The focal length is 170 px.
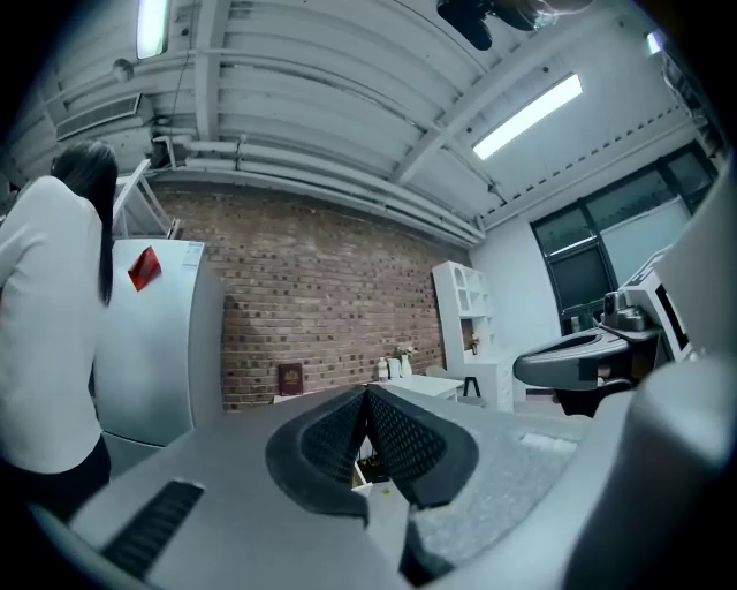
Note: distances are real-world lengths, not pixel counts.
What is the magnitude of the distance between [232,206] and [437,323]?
7.965 feet

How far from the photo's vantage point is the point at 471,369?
1552mm

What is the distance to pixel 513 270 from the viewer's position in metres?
2.228

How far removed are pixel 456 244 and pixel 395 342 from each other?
7.088 ft

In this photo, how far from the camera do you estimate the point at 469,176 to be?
181.8cm

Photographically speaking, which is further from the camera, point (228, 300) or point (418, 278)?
point (418, 278)

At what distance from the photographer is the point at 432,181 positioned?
6.298 ft

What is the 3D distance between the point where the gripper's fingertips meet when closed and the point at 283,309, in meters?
1.296

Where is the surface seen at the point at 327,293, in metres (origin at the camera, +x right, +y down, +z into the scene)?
(-0.349, -0.032, 1.439)

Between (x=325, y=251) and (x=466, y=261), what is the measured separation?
249.1 centimetres

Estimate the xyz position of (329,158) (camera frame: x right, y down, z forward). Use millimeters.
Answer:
(-410, -1451, 1519)

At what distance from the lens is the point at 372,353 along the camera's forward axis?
150.2cm

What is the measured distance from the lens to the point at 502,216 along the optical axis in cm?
230.7

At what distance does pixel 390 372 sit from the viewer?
1448 mm

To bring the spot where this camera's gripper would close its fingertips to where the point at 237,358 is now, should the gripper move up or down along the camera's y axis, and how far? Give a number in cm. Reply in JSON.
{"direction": "down", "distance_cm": 36.9}

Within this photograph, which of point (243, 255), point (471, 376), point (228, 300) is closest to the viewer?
point (228, 300)

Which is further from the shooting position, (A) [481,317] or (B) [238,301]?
(A) [481,317]

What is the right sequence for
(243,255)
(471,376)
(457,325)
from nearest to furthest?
(243,255) → (471,376) → (457,325)

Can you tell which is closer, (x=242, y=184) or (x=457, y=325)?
(x=242, y=184)

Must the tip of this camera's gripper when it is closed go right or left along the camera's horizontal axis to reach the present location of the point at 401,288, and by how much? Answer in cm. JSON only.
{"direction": "right", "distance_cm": 33.8}

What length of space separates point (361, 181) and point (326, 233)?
23.04 inches

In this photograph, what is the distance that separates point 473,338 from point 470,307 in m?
0.577

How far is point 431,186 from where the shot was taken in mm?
2002

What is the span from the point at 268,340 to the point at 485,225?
3.468 m

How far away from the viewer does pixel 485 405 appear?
131.0 cm

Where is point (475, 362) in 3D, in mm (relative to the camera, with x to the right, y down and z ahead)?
(1082, 670, 1567)

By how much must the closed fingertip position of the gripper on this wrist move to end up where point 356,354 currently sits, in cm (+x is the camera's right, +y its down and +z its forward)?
(-11.6, 43.0, 131.7)
